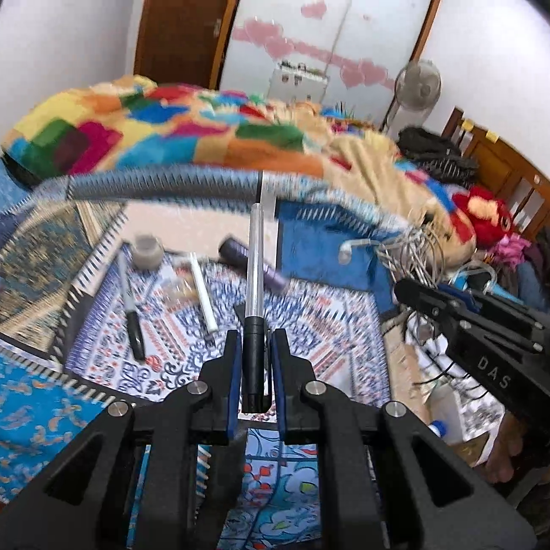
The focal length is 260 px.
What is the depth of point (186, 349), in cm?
21.6
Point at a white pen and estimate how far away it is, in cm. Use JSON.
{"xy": [204, 296], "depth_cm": 23.2}
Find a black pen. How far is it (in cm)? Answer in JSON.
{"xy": [133, 322], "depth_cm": 21.3}
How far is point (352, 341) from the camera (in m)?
0.258
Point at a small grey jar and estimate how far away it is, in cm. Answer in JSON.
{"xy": [147, 252], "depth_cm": 24.8}
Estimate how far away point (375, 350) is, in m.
0.255
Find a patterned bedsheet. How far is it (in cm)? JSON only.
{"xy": [181, 356], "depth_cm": 21.1}
